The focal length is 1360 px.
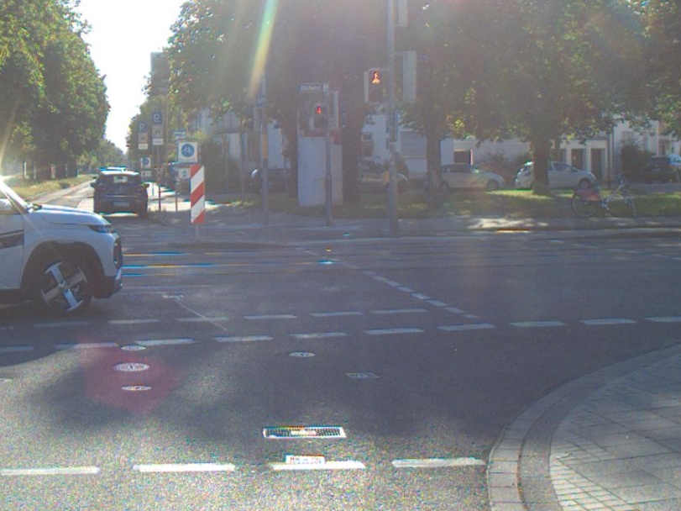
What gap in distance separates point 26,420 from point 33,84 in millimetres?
63173

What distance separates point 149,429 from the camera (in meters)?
8.10

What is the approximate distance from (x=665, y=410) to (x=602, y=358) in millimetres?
2592

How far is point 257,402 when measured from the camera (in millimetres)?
9051

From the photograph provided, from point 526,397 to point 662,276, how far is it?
811 cm

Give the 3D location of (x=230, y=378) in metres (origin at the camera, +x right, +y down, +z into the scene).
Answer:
(-0.81, 0.85, 9.92)

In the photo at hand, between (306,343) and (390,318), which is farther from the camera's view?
(390,318)

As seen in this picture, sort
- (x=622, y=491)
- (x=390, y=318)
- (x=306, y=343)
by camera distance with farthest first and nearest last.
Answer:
(x=390, y=318) > (x=306, y=343) > (x=622, y=491)

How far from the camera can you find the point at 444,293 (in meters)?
15.2

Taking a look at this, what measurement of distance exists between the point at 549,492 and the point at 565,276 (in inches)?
407

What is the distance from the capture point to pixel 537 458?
7.47 metres

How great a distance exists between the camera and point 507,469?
7.22 m

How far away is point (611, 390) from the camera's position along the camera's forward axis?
946cm

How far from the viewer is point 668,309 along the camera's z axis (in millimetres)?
13737

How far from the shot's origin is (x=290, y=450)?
7652 millimetres

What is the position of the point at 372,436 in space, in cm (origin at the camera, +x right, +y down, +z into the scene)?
(18, 100, 805)

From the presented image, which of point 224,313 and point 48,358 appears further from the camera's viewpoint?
point 224,313

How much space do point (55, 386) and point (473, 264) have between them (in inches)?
395

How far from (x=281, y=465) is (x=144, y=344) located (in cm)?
457

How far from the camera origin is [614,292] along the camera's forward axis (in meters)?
15.3

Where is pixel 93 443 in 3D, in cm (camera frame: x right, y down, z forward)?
(-142, 103, 774)

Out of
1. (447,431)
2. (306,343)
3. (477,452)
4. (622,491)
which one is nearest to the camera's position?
(622,491)

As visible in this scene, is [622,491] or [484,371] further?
[484,371]
